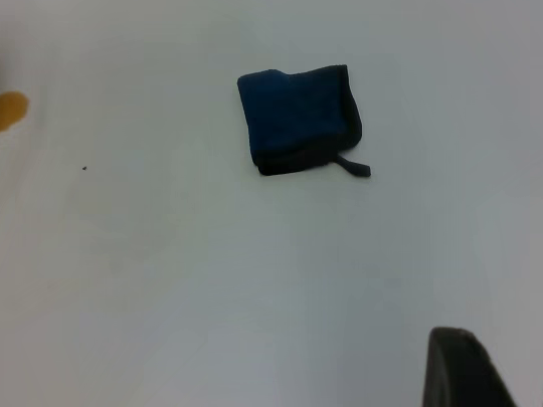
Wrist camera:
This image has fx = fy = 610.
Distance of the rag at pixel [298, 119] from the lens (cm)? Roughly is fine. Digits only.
59

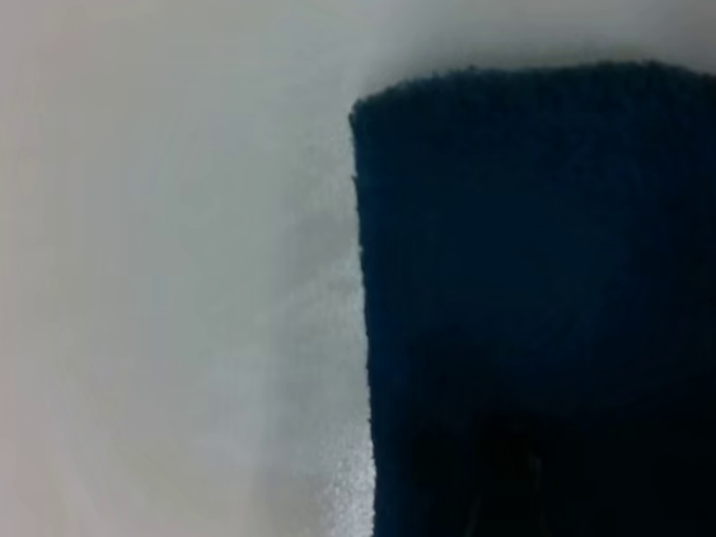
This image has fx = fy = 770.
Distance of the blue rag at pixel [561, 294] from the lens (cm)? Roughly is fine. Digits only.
13

